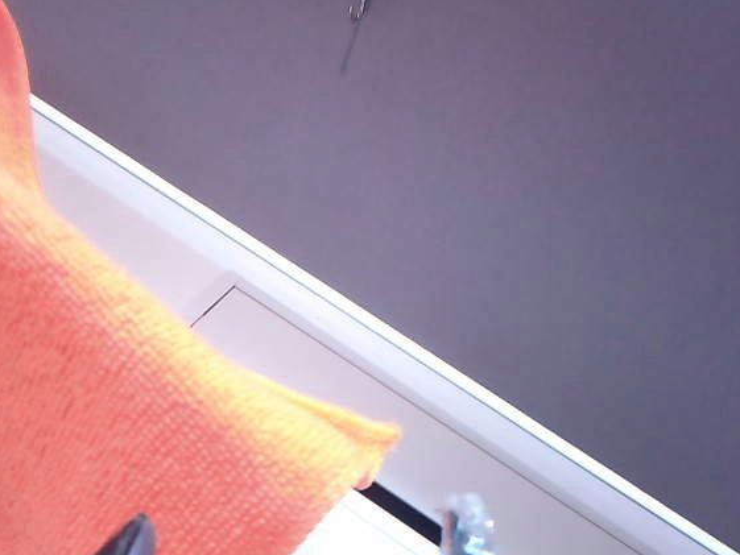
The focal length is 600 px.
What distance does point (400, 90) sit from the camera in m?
0.370

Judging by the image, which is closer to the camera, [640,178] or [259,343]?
[640,178]

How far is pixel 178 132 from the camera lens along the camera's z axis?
45.1 centimetres

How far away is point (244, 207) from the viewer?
0.465 meters

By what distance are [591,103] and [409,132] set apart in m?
0.108

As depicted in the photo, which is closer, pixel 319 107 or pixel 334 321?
pixel 319 107

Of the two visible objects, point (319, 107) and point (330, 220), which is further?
point (330, 220)

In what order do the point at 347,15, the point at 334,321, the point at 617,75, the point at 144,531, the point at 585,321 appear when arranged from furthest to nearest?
the point at 334,321 → the point at 585,321 → the point at 347,15 → the point at 617,75 → the point at 144,531

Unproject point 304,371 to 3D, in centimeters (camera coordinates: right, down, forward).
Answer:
(-4.8, 6.8, 43.2)

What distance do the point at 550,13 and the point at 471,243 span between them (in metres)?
0.146

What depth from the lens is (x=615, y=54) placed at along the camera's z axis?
318 millimetres

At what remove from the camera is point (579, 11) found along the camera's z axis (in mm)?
314

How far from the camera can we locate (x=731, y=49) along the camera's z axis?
0.298 m

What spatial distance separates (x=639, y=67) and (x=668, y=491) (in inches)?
12.40

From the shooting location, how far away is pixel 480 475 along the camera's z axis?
435mm

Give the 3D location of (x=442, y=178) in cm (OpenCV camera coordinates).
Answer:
(4.7, -6.4, 39.0)

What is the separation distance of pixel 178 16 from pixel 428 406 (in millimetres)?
327

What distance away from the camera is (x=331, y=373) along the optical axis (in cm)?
44.1

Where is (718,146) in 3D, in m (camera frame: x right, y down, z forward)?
(0.183, -0.069, 0.323)

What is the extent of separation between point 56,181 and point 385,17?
0.286 metres

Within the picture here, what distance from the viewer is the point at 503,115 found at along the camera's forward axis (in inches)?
13.99

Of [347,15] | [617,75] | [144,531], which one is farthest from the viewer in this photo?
[347,15]
